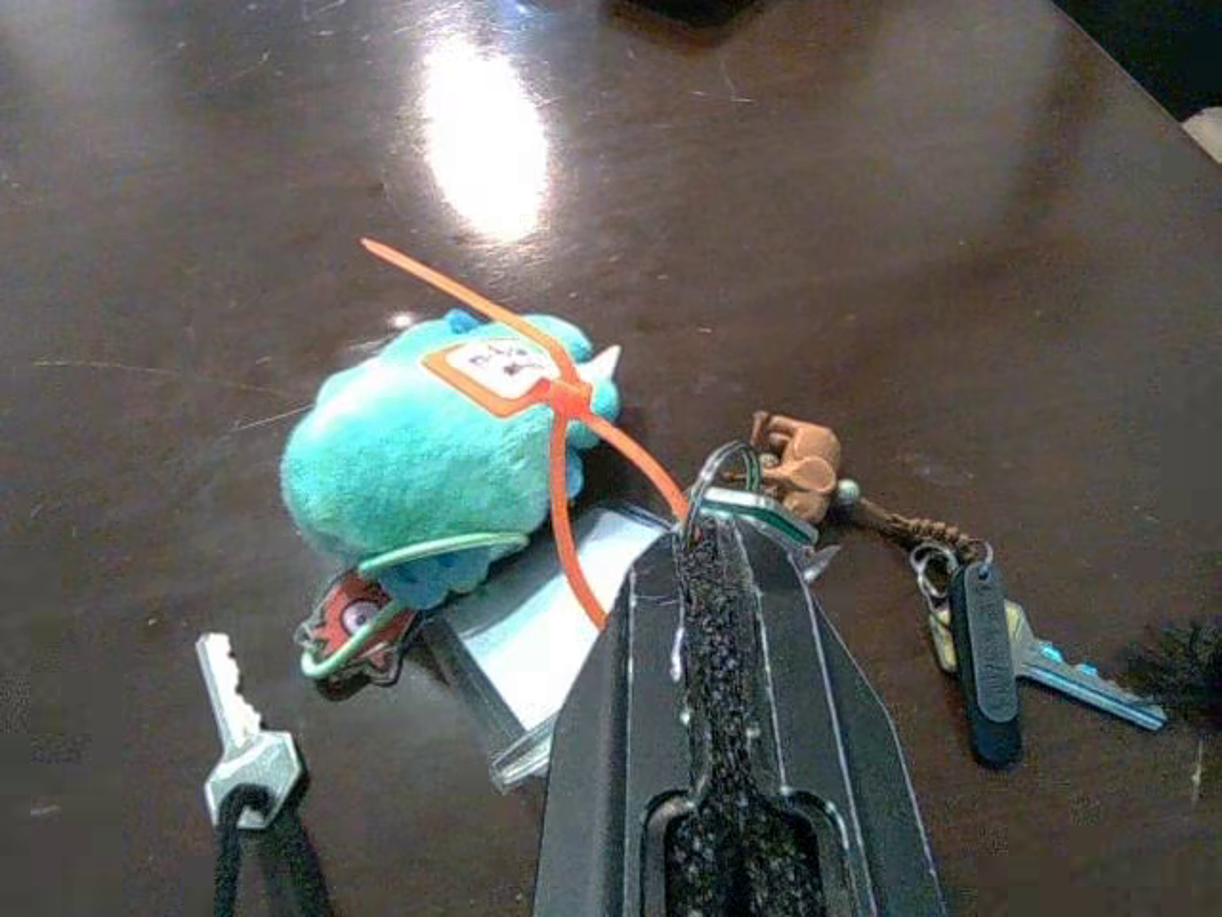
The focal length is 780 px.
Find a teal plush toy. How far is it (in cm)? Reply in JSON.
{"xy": [409, 486], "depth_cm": 17.8}
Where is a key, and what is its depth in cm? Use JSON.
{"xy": [256, 755], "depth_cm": 18.3}
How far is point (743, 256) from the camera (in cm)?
26.6
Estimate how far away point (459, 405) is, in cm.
18.0
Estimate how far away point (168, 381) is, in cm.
25.8
